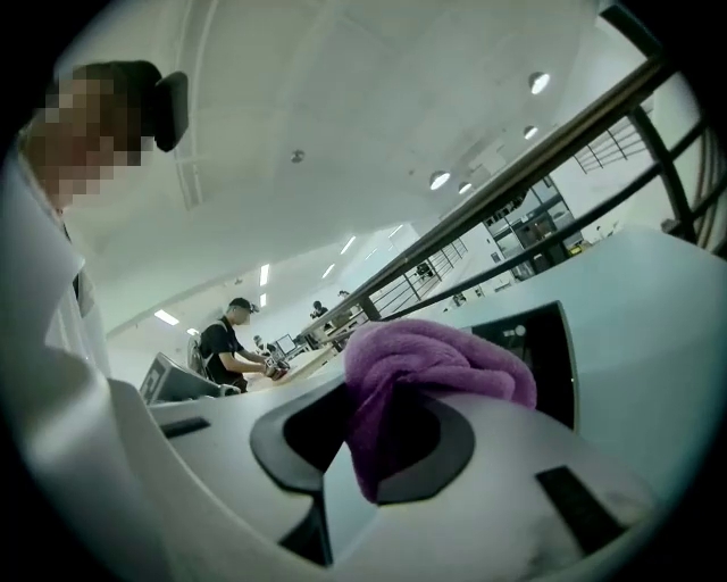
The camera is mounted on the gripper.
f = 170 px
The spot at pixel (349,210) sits 3.36 metres from the camera.
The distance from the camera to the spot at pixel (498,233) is 5.47 metres.
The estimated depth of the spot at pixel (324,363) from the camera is 1.29 metres.
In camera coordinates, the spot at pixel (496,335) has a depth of 0.15 metres.
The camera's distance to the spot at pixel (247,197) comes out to 2.17 metres.
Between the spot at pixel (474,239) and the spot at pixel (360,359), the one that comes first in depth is the spot at pixel (360,359).
